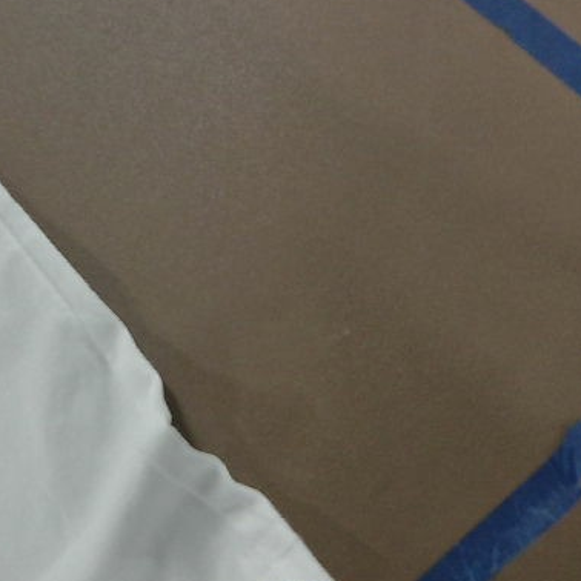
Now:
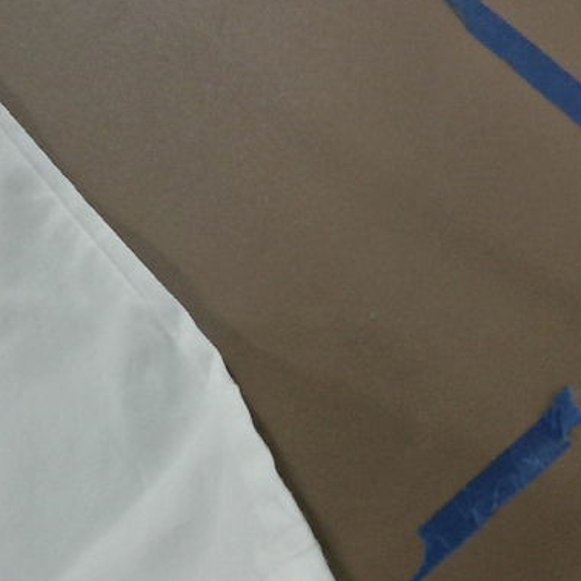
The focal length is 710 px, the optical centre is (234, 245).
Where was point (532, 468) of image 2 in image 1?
[539, 519]
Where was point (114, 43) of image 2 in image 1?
[49, 14]
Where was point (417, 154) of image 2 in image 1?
[399, 139]
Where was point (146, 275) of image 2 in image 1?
[79, 284]
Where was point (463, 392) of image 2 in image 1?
[455, 426]
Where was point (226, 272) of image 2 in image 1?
[173, 280]
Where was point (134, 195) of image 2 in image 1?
[67, 190]
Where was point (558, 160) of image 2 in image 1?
[567, 145]
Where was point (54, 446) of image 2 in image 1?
out of view
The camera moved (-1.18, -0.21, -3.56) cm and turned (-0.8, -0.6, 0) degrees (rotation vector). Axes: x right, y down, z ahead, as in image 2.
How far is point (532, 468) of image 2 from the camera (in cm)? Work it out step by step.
Match in image 1: (539, 519)
Lens distortion: small
With the camera's turn undone = (539, 519) rotated by (0.8, 0.6, 0) degrees = (546, 509)
Disparity in y = 509 - 468 = 41 px
Pixels from centre = 509 - 245 = 264 px
Depth = (focal length * move down - pixels from centre * move ahead) / disparity = (710 * (-0.21) - 264 * (-3.56)) / 41 = (-149.1 - (-939.84)) / 41 = 790.74 / 41 = 19.3 cm
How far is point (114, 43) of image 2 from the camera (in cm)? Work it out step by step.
Match in image 1: (49, 14)
Lens distortion: small
With the camera's turn undone = (49, 14) rotated by (0.8, 0.6, 0) degrees = (56, 4)
Disparity in x = 56 - 114 = -58 px
Pixels from centre = 56 - 234 = -178 px
Depth = (focal length * move right - pixels from centre * move ahead) / disparity = (710 * (-1.18) - (-178) * (-3.56)) / (-58) = (-837.8 - 633.68) / (-58) = -1471.48 / (-58) = 25.4 cm
